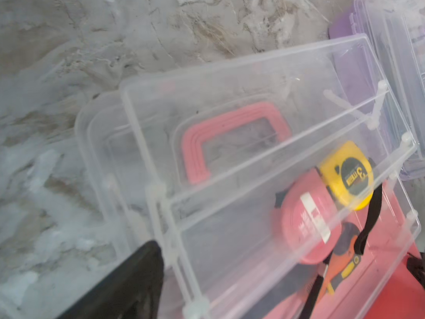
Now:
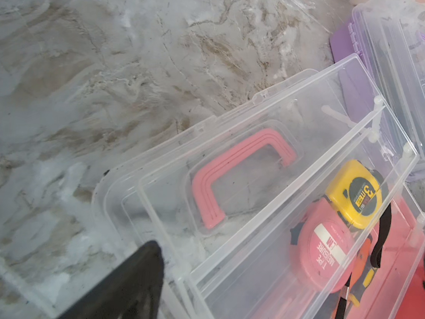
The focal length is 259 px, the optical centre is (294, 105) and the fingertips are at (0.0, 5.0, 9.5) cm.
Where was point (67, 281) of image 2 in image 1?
[34, 281]
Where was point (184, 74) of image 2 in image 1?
[173, 58]
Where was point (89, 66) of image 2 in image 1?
[65, 43]
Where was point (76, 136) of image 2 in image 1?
[49, 120]
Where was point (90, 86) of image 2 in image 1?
[67, 66]
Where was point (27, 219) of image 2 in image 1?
out of view
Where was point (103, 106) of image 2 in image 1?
[80, 88]
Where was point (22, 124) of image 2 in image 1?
out of view
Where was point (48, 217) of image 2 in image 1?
[14, 210]
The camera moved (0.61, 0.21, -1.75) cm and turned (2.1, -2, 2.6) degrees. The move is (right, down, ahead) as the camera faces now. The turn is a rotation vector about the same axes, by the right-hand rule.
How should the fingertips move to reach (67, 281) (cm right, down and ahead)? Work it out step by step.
In image 1: (34, 281)
Lens distortion: small, but non-square pixels can throw off triangulation
Estimated depth ≈ 19.7 cm
Right of the camera ≈ -17.4 cm
Down from the camera ≈ 12.5 cm
From the fingertips = (right, down, depth) - fingertips = (-17.4, 12.5, 19.7) - (0.0, 5.0, 9.5) = (-17.4, 7.5, 10.2) cm
Between the fingers? no
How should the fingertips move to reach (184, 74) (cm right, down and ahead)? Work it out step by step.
In image 1: (173, 58)
Lens distortion: small
Without the rotation = (173, 58) rotated by (-2.1, 2, -2.6) degrees = (183, 74)
Parallax in x = 183 - 184 = -1 px, too small to triangulate
Estimated depth ≈ 30.2 cm
Right of the camera ≈ -12.8 cm
Down from the camera ≈ -3.4 cm
From the fingertips = (right, down, depth) - fingertips = (-12.8, -3.4, 30.2) - (0.0, 5.0, 9.5) = (-12.8, -8.4, 20.7) cm
Between the fingers? no
